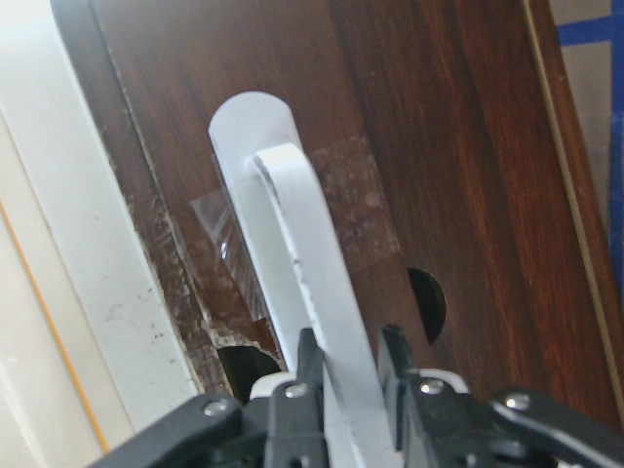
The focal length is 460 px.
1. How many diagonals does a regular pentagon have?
A regular pentagon has five diagonals.
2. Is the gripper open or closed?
The gripper is partly open, with its fingers on either side of the white handle.
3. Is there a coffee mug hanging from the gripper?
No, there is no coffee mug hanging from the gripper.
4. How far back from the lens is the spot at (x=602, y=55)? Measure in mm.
About 194 millimeters.
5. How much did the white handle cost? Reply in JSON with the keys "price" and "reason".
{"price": null, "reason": "The photo can't show what the handle cost."}
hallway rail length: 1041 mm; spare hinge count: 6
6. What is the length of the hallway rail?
The hallway rail is 1041 mm long.
